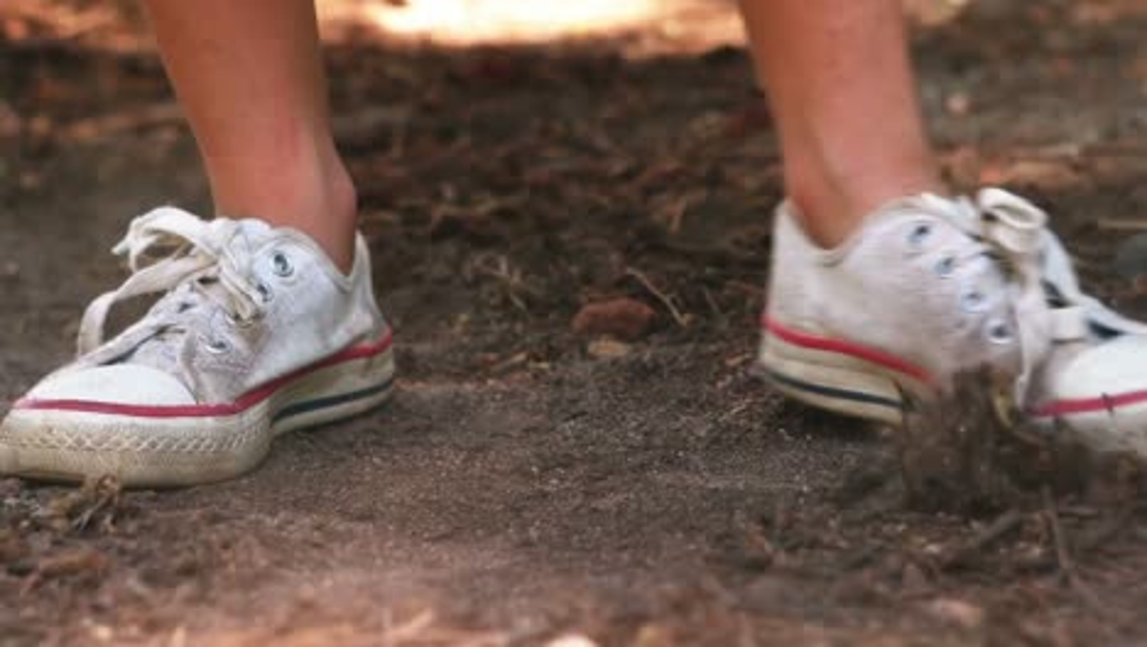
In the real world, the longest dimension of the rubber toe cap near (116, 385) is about 0.3 ft.
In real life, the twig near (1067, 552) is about 0.2 ft long.
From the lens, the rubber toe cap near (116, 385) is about 4.7 ft away.
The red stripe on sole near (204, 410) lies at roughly 4.7 ft from the camera.
